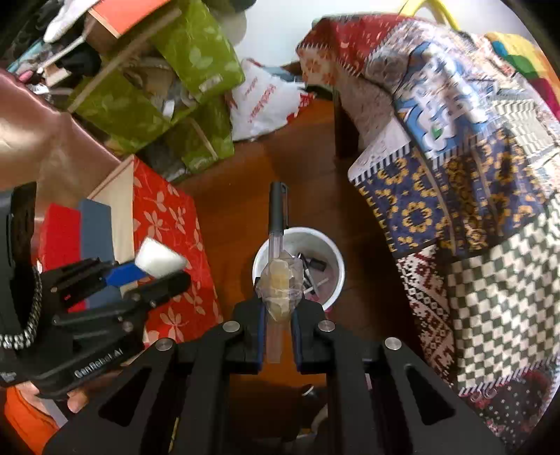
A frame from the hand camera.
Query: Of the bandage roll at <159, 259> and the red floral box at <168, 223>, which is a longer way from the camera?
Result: The red floral box, by depth.
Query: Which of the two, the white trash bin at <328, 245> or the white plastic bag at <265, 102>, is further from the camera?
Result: The white plastic bag lies farther out.
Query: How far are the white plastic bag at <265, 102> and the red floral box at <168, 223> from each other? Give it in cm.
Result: Roughly 52 cm in a straight line.
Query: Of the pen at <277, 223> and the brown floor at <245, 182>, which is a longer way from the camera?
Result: It would be the brown floor.
